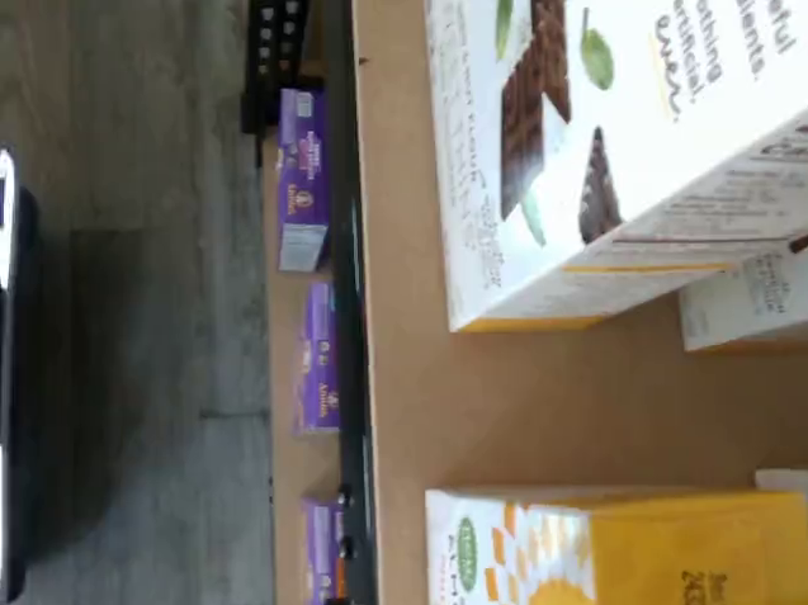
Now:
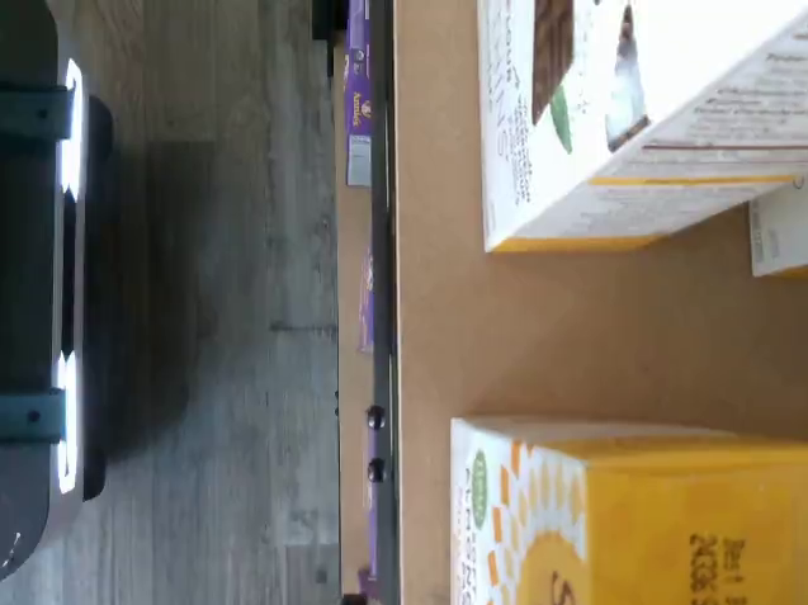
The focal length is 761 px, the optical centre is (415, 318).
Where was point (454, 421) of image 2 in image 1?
[430, 493]
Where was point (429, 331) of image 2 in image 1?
[401, 408]
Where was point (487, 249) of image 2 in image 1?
[453, 329]
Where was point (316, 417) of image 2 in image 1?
[248, 507]
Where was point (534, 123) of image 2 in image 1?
[503, 219]
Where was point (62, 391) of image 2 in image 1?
out of view
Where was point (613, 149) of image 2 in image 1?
[587, 242]
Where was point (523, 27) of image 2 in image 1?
[488, 136]
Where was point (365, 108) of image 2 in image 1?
[300, 198]
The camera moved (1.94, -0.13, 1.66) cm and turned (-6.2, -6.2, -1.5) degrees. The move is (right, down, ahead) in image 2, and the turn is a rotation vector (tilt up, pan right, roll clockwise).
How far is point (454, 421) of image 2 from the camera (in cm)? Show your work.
Match in image 1: (430, 493)
Lens distortion: small
Corrected for the turn = (430, 493) rotated by (6.2, 6.2, 1.5) degrees = (508, 410)
Parallax in x = 508 − 454 = 54 px
Pixels from centre = 508 − 415 = 93 px
Depth = (focal length × move right − pixels from centre × move ahead) ÷ parallax = (761 × 1.94 − 93 × 1.66) ÷ 54 = (1476.34 − 154.38) ÷ 54 = 1321.96 ÷ 54 = 24.5 cm
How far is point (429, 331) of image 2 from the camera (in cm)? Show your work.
Match in image 1: (401, 408)
Lens distortion: small
Corrected for the turn = (401, 408) rotated by (6.2, 6.2, 1.5) degrees = (482, 326)
Parallax in x = 482 − 429 = 53 px
Pixels from centre = 482 − 415 = 67 px
Depth = (focal length × move right − pixels from centre × move ahead) ÷ parallax = (761 × 1.94 − 67 × 1.66) ÷ 53 = (1476.34 − 111.22) ÷ 53 = 1365.12 ÷ 53 = 25.8 cm
